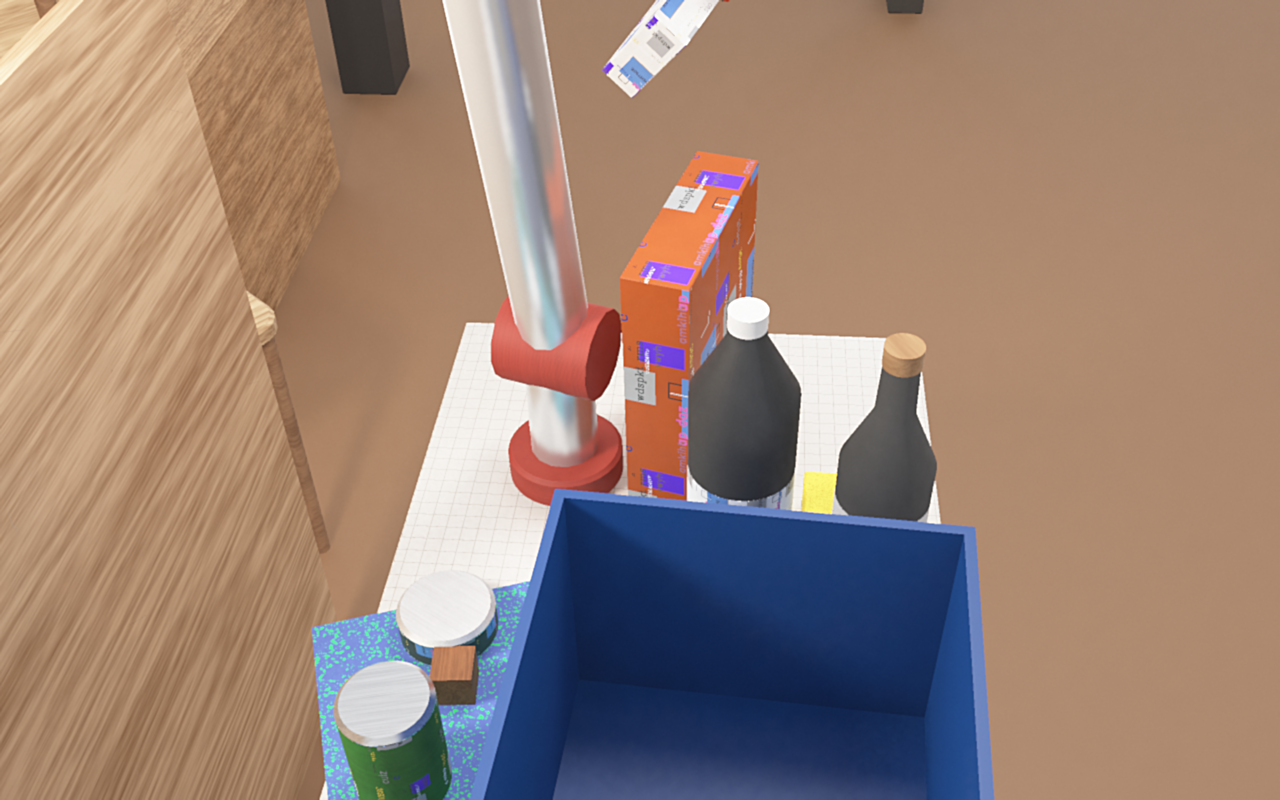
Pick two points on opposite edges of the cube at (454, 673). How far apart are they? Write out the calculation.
True size ≈ 4.7 cm
Edge pixels: (454, 646), (454, 704)
Size in pixels = 704 − 646 = 58 px
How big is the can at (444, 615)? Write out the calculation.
True size ≈ 8.3 cm
Edge pixels: (398, 625), (495, 606)
Size in pixels = √((495 − 398)² + (625 − 606)²) = 99 px
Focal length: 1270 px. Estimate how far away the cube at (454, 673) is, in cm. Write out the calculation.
Depth = focal length × true size / size in pixels = 1270 × 4.7 / 58 = 102.9 cm
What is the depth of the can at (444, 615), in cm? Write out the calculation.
Depth = focal length × true size / size in pixels = 1270 × 8.3 / 99 = 106.5 cm
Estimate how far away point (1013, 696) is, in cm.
179.9
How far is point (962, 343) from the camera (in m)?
2.397
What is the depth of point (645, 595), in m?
0.978
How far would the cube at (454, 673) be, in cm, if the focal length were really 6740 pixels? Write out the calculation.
Depth = focal length × true size / size in pixels = 6740 × 4.7 / 58 = 546.2 cm
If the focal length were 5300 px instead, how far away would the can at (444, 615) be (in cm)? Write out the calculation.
Depth = focal length × true size / size in pixels = 5300 × 8.3 / 99 = 444.3 cm
